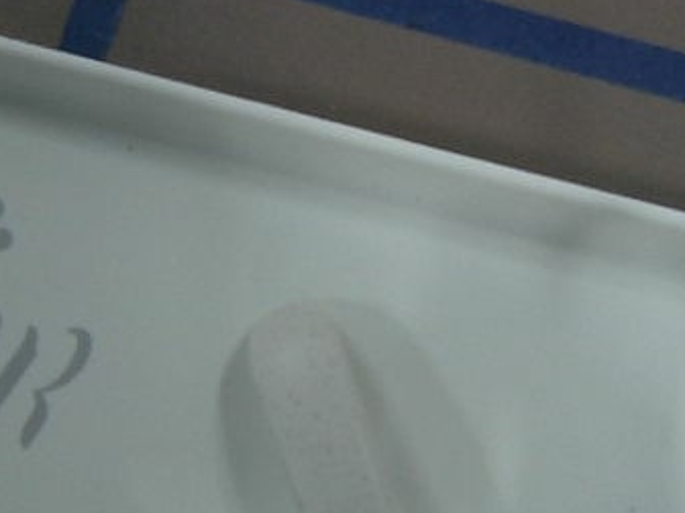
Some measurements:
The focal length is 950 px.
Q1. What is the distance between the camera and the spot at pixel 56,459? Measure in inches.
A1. 7.2

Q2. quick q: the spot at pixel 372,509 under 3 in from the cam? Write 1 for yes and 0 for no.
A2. 0

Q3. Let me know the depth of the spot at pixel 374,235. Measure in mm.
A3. 183

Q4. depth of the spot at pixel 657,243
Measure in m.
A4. 0.173

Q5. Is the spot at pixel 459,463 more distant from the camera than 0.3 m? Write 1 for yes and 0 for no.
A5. 0

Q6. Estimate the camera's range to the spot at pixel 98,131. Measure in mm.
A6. 186

